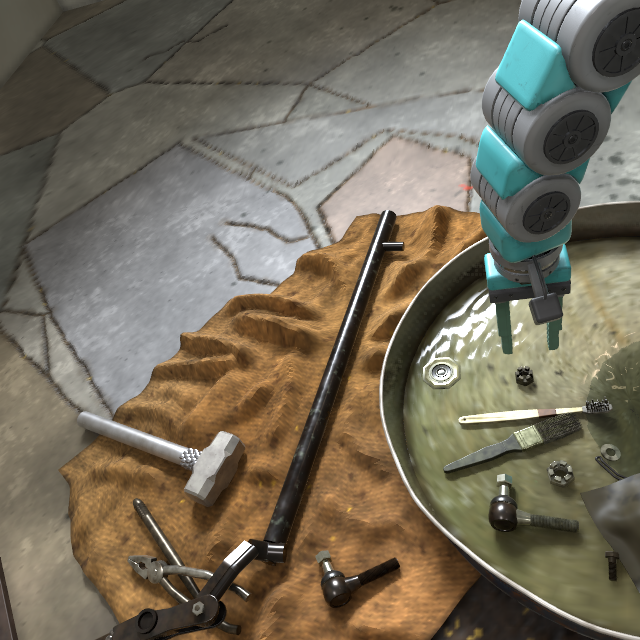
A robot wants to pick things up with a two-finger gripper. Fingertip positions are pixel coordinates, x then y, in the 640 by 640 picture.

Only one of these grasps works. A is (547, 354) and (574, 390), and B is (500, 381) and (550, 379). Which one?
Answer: B

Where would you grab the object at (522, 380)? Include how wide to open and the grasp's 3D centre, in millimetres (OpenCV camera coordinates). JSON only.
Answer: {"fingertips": [[507, 378], [542, 378]], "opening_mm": 44, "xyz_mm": [270, 77, 797]}

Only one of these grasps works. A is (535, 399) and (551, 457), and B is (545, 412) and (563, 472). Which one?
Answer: A

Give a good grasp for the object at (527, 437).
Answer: [[521, 462], [528, 401]]

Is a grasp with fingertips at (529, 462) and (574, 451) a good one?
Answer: No

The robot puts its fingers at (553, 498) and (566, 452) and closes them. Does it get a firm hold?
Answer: Yes

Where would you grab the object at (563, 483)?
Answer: [[543, 448], [579, 504]]

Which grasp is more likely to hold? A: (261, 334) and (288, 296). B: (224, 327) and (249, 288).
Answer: A

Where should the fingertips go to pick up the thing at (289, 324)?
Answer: [[257, 334], [285, 293]]

